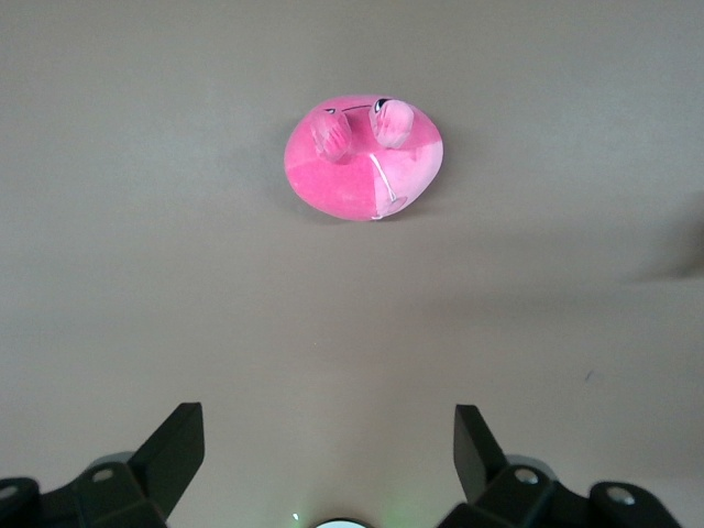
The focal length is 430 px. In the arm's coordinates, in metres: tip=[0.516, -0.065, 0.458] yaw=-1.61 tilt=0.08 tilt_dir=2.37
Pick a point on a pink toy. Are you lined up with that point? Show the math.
Pink toy: at (363, 156)
Where the gripper would land: (365, 265)
Error right in the image ≈ 0.005 m
Error up in the image ≈ 0.137 m
Image right, in the arm's axes = (cos(yaw), sin(yaw)) = (cos(-1.61), sin(-1.61)) = (-0.039, -0.999)
Image up, in the arm's axes = (-sin(yaw), cos(yaw)) = (0.999, -0.039)
Move = error right × image right + error up × image up = 0.005 × (-0.039, -0.999) + 0.137 × (0.999, -0.039) = (0.137, -0.010) m
Target = tip + move = (0.516, -0.065) + (0.137, -0.010) = (0.653, -0.075) m
Distance to move = √(0.137² + (-0.010)²) = 0.137 m
Lined up (within 0.02 m)? 0.137 ≥ 0.02, so no
